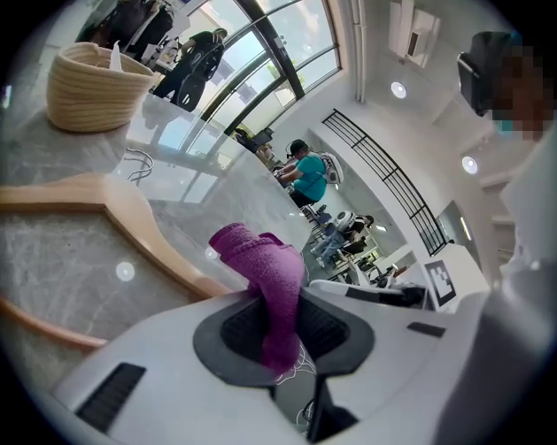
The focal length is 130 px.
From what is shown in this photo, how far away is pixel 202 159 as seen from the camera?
0.909 feet

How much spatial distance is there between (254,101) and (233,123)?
0.807 m

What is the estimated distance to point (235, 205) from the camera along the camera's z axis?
0.903 feet

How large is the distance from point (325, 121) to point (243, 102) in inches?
120.55

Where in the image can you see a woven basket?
(94, 83)

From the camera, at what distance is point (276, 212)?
448 millimetres

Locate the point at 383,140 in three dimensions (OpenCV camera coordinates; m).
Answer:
(3.521, -2.760, 3.360)

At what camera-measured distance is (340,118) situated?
12.725ft

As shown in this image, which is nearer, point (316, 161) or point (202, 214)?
point (202, 214)

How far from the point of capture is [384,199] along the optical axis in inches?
138.12

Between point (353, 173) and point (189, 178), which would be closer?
point (189, 178)

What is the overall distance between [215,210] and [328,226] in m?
4.245

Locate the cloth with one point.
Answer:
(262, 269)

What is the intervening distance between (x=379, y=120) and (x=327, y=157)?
4435 millimetres

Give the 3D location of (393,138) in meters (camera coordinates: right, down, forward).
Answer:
(3.861, -2.830, 3.208)

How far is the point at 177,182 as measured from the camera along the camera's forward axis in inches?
6.86

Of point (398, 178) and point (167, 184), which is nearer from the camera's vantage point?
point (167, 184)

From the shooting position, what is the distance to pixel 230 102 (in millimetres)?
2451

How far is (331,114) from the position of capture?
3.990 meters
